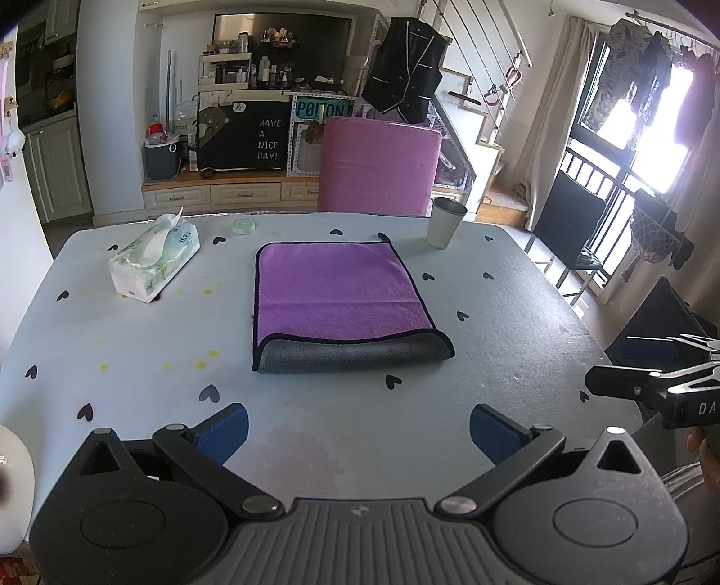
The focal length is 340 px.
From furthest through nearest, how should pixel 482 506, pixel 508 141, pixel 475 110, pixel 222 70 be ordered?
pixel 508 141 → pixel 475 110 → pixel 222 70 → pixel 482 506

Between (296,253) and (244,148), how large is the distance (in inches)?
68.34

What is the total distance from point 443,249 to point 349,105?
5.316 ft

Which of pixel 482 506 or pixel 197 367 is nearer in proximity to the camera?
pixel 482 506

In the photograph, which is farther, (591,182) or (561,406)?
(591,182)

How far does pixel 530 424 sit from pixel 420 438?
0.190 m

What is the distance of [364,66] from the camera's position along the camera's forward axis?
1.586 metres

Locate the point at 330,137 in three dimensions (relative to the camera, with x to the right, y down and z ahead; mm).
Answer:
(-164, -1111, 1729)

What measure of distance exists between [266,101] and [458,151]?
1401 millimetres

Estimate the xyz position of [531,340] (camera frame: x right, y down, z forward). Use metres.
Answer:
(0.333, 0.025, 0.591)

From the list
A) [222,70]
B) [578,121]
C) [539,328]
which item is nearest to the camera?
[539,328]

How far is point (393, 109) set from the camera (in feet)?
5.870

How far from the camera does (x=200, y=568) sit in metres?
0.041

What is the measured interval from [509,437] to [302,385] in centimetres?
36.5

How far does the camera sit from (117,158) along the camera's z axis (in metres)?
1.556

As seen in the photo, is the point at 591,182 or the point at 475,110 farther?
the point at 591,182

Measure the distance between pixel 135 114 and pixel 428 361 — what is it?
2244 millimetres

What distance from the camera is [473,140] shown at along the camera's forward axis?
6.914 ft

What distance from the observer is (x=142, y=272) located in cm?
45.6

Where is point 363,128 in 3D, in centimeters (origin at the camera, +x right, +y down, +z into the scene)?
(2.5, -116.8, 171.8)

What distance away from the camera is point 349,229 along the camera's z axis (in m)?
0.742

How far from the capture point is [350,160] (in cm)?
182.4

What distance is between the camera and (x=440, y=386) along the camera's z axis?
1.582 ft
